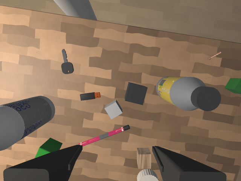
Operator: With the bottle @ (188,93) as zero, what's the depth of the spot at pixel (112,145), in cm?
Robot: 13
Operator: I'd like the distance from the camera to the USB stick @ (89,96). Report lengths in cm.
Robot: 29
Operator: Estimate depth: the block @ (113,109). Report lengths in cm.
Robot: 27
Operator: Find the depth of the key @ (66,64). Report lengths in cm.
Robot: 28
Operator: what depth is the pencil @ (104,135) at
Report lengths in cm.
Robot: 30
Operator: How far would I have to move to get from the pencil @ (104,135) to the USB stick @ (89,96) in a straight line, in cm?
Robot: 10
